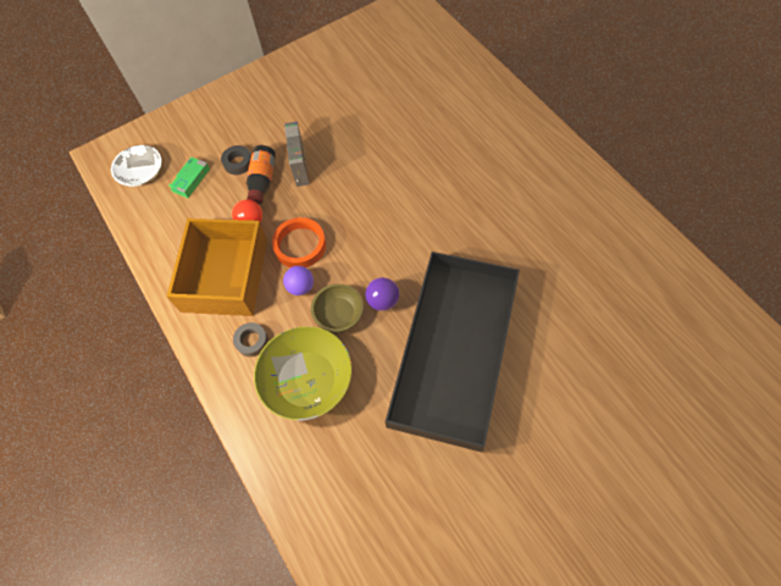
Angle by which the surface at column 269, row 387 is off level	49°
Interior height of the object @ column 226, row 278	0.059 metres
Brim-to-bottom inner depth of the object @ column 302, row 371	0.037 metres
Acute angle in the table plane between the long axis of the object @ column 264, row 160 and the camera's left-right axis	86°
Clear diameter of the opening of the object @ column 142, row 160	0.092 metres
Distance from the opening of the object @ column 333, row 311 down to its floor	0.022 metres
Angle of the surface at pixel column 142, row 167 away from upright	90°
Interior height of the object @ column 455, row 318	0.036 metres
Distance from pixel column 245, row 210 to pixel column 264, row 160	0.121 metres
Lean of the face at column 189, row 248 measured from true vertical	1°
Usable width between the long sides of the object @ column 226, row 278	0.118 metres
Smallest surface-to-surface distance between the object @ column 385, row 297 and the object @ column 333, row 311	0.008 metres
